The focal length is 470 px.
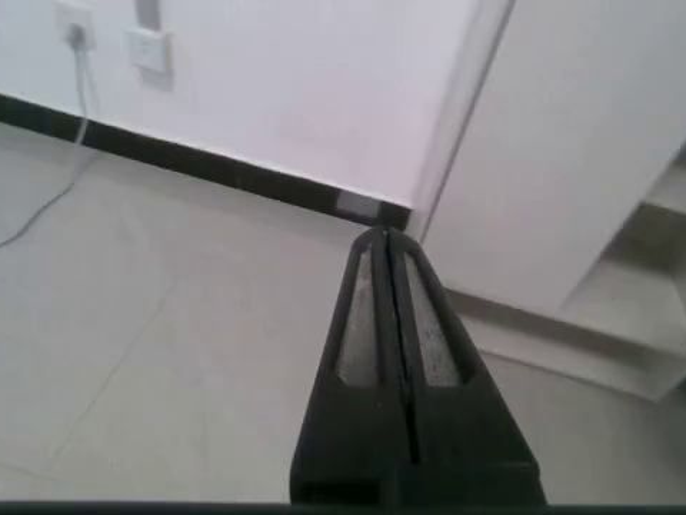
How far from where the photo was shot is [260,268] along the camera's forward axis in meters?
0.955

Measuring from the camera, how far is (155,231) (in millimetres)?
981

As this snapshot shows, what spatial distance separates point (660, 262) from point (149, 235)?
1.055 meters

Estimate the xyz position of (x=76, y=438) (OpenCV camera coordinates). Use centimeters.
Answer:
(-39.8, 27.0, 68.9)

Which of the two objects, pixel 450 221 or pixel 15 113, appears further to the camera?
pixel 15 113

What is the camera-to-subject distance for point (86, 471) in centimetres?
65.9

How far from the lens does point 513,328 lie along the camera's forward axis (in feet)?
3.098

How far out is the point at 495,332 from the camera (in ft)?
3.056

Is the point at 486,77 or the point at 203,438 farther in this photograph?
the point at 203,438

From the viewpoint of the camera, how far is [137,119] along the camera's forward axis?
107.3 centimetres

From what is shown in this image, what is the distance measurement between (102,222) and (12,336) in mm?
289

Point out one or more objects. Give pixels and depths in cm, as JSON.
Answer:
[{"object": "cabinet", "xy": [635, 158], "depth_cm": 60.6}, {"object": "grey floor", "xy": [106, 356], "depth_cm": 78.1}]

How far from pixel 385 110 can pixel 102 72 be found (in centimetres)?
62.2

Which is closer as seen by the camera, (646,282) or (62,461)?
(62,461)

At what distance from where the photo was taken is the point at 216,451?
70.4cm

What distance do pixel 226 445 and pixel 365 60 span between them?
717 millimetres

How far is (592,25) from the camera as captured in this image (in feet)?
1.708

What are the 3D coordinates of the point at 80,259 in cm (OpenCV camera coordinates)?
(-51.2, 0.5, 90.9)
